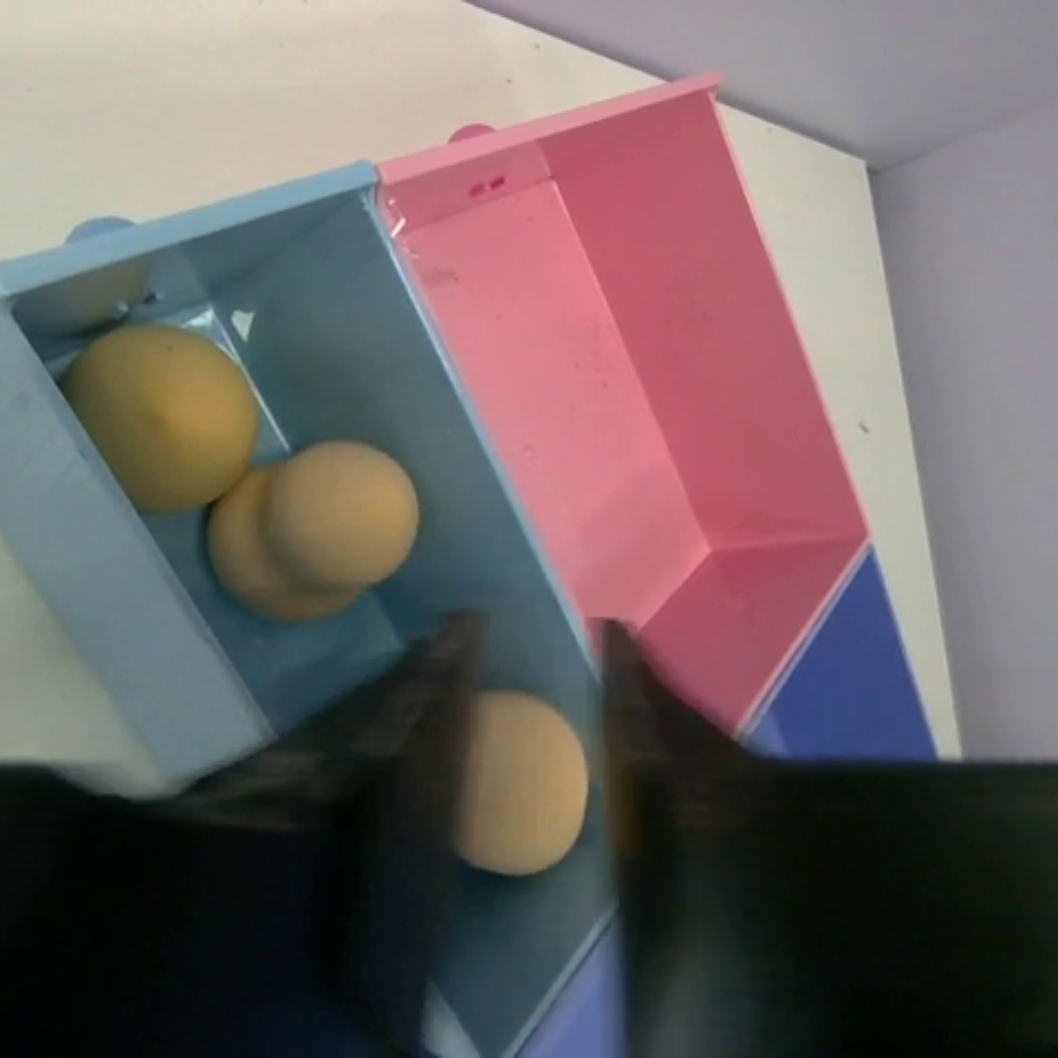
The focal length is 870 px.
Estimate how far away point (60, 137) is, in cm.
19.5
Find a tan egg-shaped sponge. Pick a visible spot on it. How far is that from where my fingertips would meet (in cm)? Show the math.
Where the fingertips would meet: pixel (531, 634), depth ≈ 14.9 cm
Tan egg-shaped sponge: pixel (166, 408), depth ≈ 16.1 cm
Ahead = object depth - fingertip depth = 16.1 - 14.9 = 1.2 cm
Right of the fingertips ≈ -6.9 cm
Down from the fingertips ≈ -4.1 cm
Distance = sqrt(ahead^2 + right^2 + down^2) = sqrt(1.2^2 + (-6.9)^2 + (-4.1)^2) = 8.1 cm
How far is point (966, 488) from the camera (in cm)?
56.4
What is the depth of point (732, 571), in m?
0.332
